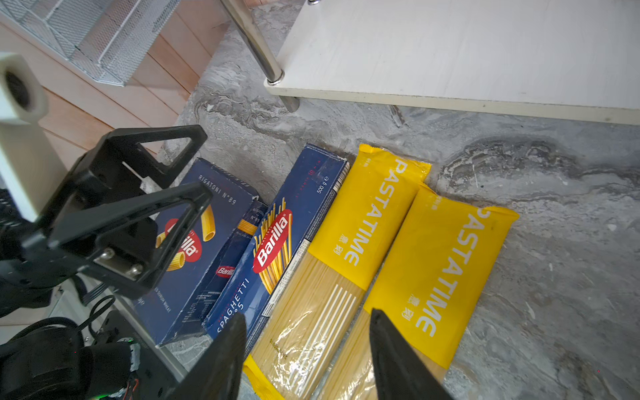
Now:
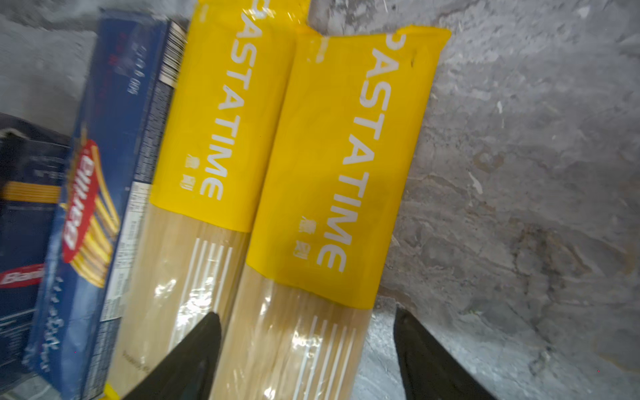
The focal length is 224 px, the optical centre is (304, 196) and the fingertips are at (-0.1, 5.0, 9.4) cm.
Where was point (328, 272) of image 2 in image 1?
[422, 334]
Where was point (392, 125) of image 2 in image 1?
[476, 259]
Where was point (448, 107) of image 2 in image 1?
[514, 255]
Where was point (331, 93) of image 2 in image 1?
[439, 229]
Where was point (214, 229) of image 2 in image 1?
[347, 282]
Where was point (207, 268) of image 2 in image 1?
[339, 305]
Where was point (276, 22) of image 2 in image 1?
[408, 177]
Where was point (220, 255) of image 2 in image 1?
[349, 299]
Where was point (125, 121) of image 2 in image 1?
[310, 205]
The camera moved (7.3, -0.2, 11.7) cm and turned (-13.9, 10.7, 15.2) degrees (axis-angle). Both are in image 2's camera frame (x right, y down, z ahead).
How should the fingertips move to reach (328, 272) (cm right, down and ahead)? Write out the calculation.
Match in image 1: (422, 334)
Lens distortion: small
With the camera's turn undone = (422, 334) rotated by (13.9, -10.7, -15.2) degrees = (385, 237)
Parallax in x = 385 - 328 = 57 px
Pixels from centre = 385 - 304 = 81 px
Depth = (focal length * move right - pixels from centre * move ahead) / parallax = (224 * 7.3 - 81 * 11.7) / 57 = (1635.2 - 947.7) / 57 = 687.5 / 57 = 12.1 cm
Right of the camera ~ 1.3 cm
Down from the camera ~ 3.9 cm
Offset = (right, down, depth) - fingertips = (1.3, 3.9, 12.1) - (-0.1, 5.0, 9.4) = (1.4, -1.1, 2.7) cm
Would the fingertips close on that exact spot? no
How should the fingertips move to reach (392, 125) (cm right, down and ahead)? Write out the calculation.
Match in image 1: (476, 259)
Lens distortion: small, but non-square pixels can throw off triangulation
Depth by eye ~ 11.8 cm
Right of the camera ~ 4.7 cm
Down from the camera ~ -3.5 cm
Offset = (right, down, depth) - fingertips = (4.7, -3.5, 11.8) - (-0.1, 5.0, 9.4) = (4.8, -8.5, 2.4) cm
Would the fingertips close on that exact spot? no
